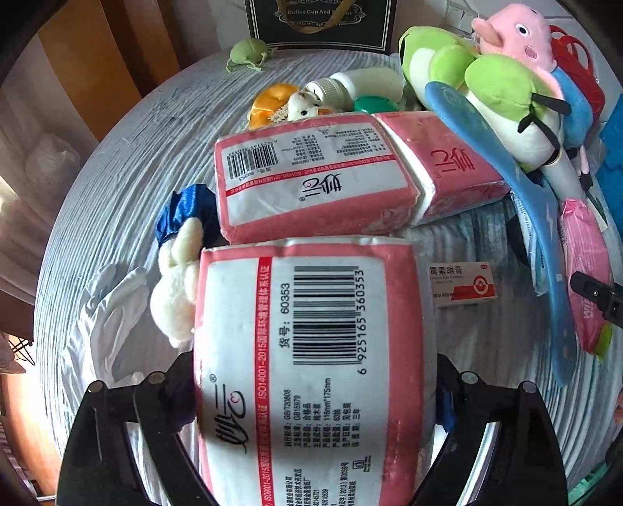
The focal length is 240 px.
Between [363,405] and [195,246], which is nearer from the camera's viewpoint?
[363,405]

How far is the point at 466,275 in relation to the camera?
0.436 ft

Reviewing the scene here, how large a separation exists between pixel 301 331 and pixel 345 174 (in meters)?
0.094

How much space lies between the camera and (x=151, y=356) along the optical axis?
13.7cm

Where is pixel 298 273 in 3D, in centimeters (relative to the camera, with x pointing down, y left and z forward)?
(0.3, 0.4, 7.7)

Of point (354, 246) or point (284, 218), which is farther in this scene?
point (284, 218)

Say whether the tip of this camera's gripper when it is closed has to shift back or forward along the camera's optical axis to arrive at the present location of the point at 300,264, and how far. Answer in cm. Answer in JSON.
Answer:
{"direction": "back", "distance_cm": 5.3}

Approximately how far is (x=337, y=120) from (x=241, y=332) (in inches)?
5.80

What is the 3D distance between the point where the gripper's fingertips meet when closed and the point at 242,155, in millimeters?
109

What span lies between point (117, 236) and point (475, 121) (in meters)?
0.320

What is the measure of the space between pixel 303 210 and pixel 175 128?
0.254 m

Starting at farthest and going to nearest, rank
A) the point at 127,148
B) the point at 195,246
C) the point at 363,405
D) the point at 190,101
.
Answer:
the point at 190,101 → the point at 127,148 → the point at 195,246 → the point at 363,405

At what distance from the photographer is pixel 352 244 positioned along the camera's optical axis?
81 mm

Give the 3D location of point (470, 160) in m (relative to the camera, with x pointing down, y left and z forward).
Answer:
(-0.074, -0.115, 0.132)

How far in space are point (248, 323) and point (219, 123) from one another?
0.836ft

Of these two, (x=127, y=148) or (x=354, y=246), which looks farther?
(x=127, y=148)

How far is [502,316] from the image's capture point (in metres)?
0.137

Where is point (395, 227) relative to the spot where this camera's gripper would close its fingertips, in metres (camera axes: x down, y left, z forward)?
(-0.060, -0.059, 0.027)

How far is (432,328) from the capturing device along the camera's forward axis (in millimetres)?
71

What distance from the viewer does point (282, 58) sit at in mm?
309

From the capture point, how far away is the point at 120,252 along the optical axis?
170 mm

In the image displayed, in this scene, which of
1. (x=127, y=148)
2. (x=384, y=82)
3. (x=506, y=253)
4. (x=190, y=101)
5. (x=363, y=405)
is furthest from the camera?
(x=190, y=101)

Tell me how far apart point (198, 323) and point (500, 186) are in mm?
217

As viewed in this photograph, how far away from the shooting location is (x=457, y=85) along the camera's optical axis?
0.123 meters

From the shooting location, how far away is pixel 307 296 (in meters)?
0.075

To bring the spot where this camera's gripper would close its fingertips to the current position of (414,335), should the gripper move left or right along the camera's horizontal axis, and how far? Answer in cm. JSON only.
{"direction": "right", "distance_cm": 3.3}

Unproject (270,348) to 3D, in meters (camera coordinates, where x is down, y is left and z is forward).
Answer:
(0.026, 0.013, 0.070)
